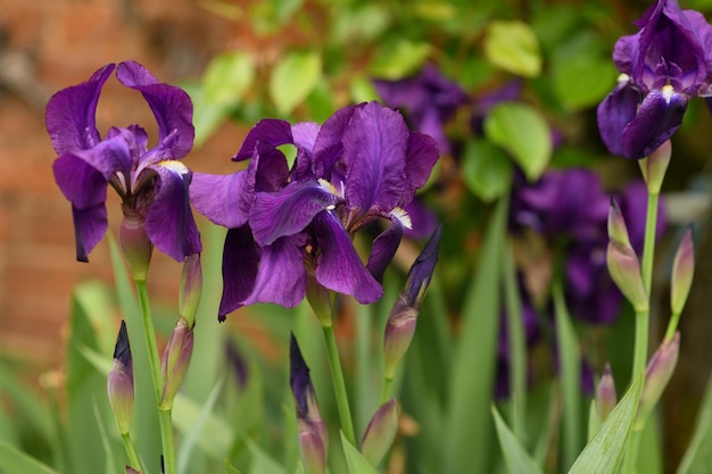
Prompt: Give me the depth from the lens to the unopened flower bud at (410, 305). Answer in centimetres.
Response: 71.3cm

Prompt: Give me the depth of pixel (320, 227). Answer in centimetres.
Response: 66.5cm

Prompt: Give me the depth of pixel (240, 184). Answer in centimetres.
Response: 66.0cm

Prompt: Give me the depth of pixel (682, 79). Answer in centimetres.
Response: 72.7cm

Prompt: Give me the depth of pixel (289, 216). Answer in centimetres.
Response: 64.9cm

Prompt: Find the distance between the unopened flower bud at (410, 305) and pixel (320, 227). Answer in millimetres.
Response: 77mm

